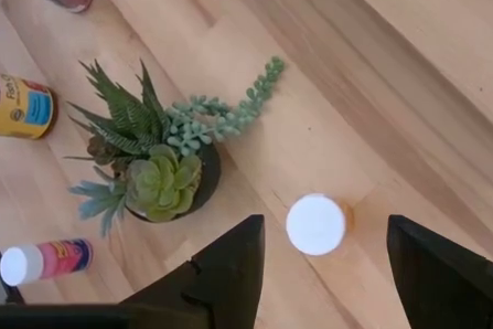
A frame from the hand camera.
Prompt: Is the yellow-labelled dark bottle sitting left or right of the fingertips? Tell me briefly.
Response: Going by the photo, left.

Prompt: Quick sanity check: is the white cap located at (317,215) closer than 10 centimeters to the end effector tips? Return a boolean.
Response: False

